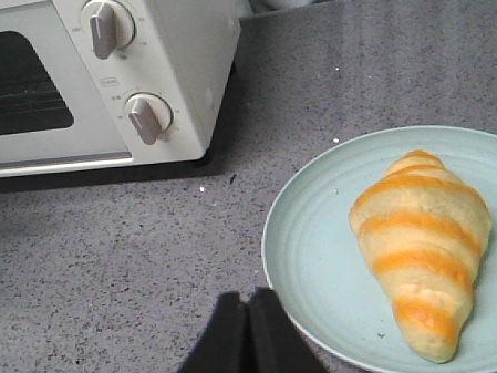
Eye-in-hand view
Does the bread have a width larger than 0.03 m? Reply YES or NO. YES
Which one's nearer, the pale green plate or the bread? the bread
